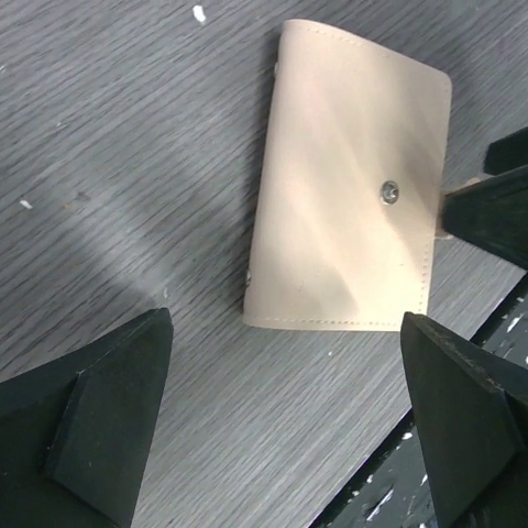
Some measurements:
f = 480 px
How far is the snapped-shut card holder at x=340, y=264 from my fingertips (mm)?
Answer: 38
